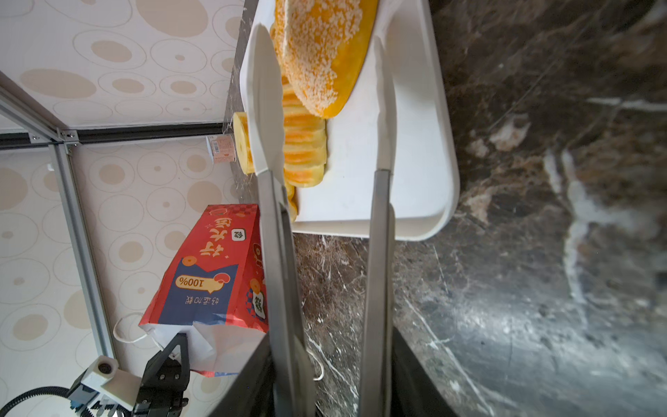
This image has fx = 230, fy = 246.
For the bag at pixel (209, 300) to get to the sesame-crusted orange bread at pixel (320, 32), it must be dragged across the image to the right.
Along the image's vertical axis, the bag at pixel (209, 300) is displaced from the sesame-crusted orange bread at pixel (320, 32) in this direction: down.
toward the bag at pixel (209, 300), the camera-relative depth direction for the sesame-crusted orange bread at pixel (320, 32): farther
